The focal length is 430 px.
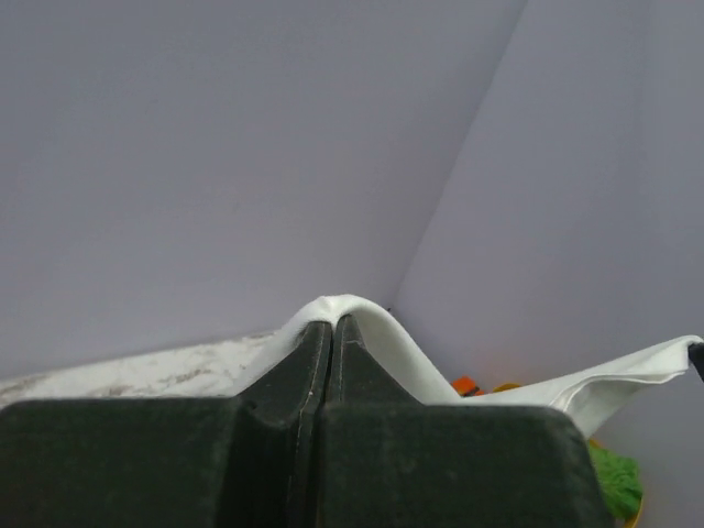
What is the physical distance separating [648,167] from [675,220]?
0.10 metres

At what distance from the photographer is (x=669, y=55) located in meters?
0.70

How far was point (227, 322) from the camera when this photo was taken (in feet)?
3.08

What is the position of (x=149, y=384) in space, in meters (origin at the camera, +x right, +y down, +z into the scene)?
(-0.385, 0.215, 0.801)

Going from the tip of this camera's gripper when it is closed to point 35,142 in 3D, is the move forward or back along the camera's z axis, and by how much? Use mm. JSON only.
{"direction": "forward", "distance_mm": 402}

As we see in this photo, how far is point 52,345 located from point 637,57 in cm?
112.7

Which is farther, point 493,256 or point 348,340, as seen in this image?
point 493,256

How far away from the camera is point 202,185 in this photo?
2.353 ft

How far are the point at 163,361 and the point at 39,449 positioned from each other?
914 millimetres

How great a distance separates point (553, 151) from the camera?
0.87m

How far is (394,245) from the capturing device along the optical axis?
111.0cm

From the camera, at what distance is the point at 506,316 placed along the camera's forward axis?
0.99 metres

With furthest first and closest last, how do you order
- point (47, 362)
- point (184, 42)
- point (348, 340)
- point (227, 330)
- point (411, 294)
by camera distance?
point (411, 294), point (227, 330), point (47, 362), point (184, 42), point (348, 340)

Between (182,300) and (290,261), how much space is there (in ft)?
0.77

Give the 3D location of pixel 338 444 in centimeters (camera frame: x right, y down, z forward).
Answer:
(-0.1, 1.3, 3.2)

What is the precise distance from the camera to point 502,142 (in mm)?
955

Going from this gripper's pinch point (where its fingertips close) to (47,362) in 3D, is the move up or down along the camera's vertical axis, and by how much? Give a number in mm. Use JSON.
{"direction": "down", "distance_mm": 145}

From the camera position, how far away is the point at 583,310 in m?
0.86

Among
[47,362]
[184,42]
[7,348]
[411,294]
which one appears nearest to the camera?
[184,42]

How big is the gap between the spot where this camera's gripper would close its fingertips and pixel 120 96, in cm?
58.4

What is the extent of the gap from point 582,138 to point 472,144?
251 mm

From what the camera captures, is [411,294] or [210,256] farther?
[411,294]

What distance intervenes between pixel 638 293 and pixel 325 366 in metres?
0.87

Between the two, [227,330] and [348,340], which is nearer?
[348,340]

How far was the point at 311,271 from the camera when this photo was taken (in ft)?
3.26

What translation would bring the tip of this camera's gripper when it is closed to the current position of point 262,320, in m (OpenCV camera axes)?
(-0.208, 0.100, 0.849)

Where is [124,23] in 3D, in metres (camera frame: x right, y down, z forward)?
(-0.287, -0.307, 0.532)
